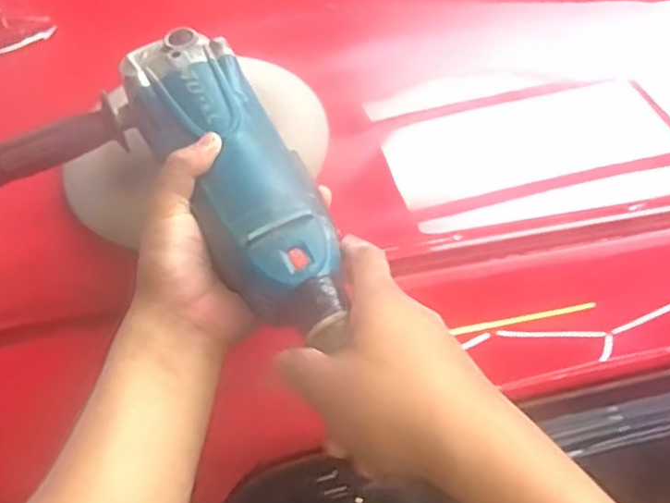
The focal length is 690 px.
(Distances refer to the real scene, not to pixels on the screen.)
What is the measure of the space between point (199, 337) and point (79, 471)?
98mm

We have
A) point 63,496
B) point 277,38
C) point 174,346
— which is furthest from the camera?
point 277,38

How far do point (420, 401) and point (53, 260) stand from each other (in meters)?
0.395

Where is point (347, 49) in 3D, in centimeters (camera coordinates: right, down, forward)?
(1.4, -23.2, 77.3)

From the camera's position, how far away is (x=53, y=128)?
509 mm

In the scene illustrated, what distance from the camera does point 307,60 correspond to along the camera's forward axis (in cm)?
75.3

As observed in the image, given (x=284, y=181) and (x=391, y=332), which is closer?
(x=391, y=332)

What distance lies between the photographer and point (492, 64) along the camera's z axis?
804 mm

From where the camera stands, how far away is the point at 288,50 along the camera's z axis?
2.473 feet

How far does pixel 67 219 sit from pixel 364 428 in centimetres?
38.9

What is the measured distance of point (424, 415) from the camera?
11.39 inches

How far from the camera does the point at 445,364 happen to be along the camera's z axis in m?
0.308

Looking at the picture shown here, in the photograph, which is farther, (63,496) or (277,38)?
(277,38)

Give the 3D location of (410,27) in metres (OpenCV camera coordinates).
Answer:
(0.090, -0.266, 0.800)

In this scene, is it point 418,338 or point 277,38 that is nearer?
point 418,338

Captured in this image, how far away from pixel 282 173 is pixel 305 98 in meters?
0.226

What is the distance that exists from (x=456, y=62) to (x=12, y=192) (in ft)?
1.639

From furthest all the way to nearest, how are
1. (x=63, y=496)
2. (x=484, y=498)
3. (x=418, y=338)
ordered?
(x=63, y=496) → (x=418, y=338) → (x=484, y=498)

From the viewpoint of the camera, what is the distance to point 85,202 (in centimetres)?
59.1

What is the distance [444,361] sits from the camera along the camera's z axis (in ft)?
1.015

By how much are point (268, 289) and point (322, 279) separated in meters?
0.033

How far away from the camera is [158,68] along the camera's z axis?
0.494 meters

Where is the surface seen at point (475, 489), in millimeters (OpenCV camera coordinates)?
(54, 91, 276)
